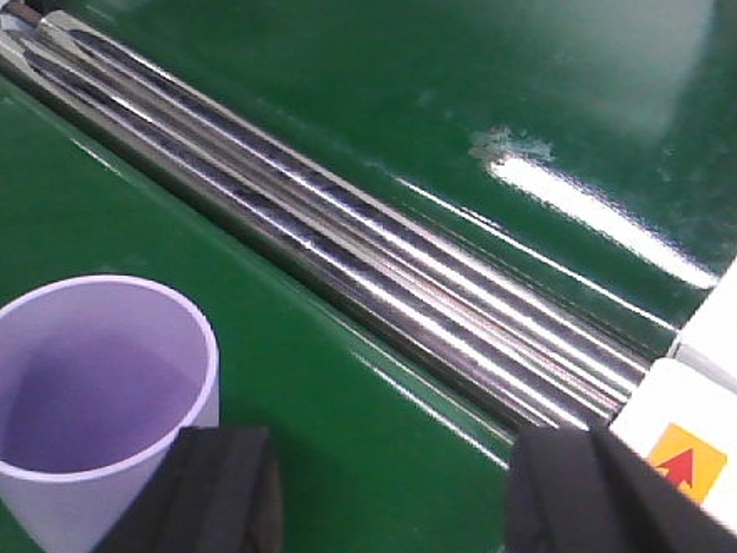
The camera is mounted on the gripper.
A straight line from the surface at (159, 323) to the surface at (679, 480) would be 20.0cm long.
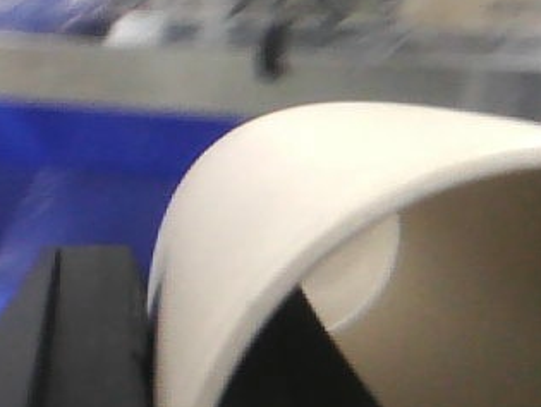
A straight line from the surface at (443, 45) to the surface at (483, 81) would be 3.8cm long.
